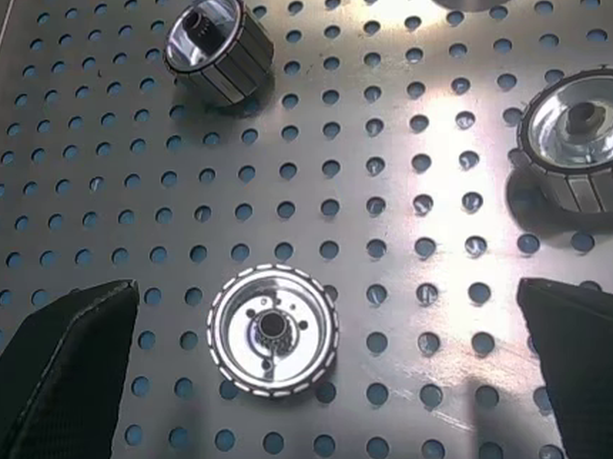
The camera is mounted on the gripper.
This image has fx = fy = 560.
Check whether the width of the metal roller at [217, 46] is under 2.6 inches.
yes

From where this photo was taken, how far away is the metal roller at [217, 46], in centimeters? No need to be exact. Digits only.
19

